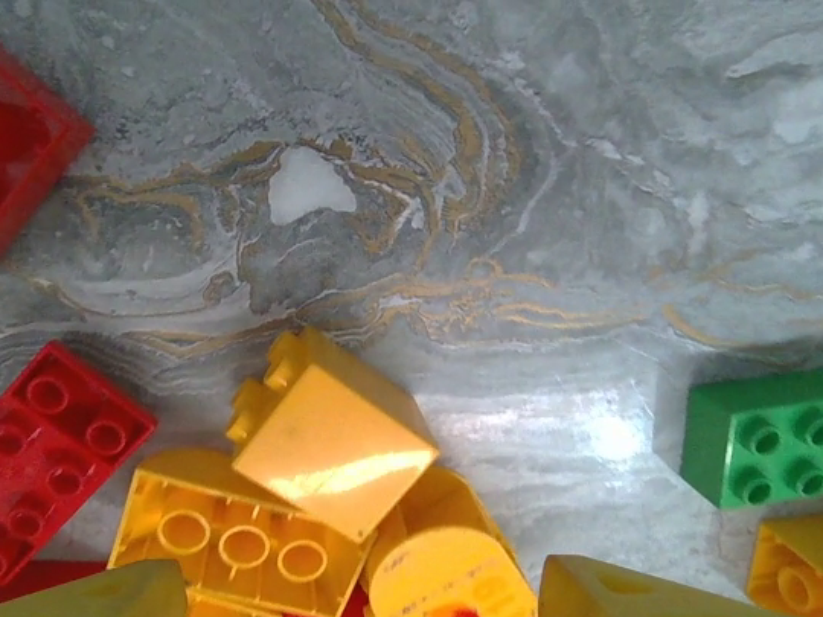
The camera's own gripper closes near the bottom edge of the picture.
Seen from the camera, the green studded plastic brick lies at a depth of 16.2 centimetres.
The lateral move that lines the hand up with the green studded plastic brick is 10.9 centimetres right.
